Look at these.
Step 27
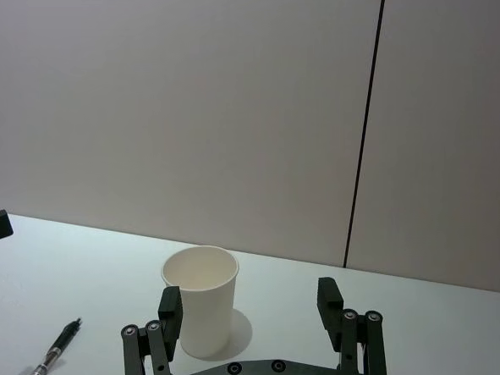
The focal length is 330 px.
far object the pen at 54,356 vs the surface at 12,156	The surface at 12,156
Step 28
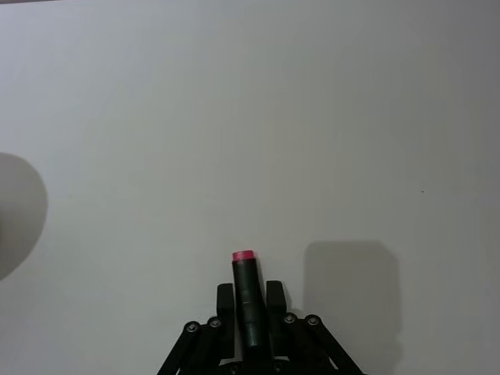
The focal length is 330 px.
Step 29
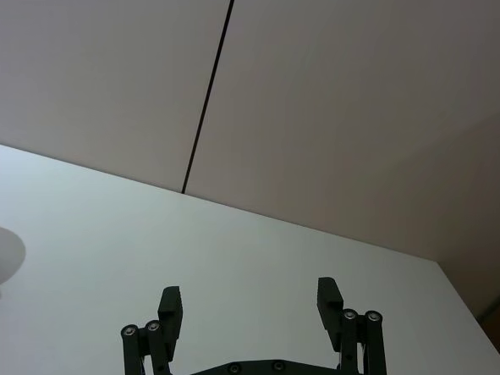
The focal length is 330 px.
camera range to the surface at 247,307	0.35 meters
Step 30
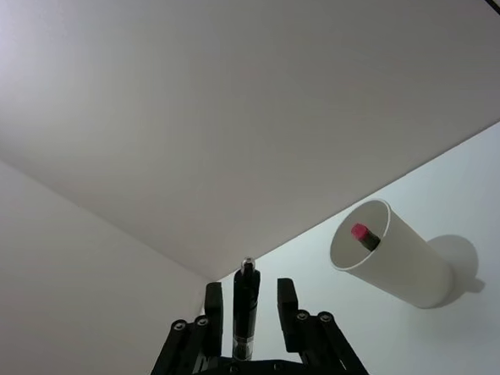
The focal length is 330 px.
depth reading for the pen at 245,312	0.16 meters
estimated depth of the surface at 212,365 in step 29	0.29 meters
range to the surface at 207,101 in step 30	0.55 meters
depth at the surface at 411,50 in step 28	0.25 meters
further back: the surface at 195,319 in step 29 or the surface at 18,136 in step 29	The surface at 18,136 in step 29
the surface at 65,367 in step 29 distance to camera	0.25 meters
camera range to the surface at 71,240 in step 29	0.34 meters
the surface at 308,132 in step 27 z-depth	0.49 meters
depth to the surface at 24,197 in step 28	0.21 meters
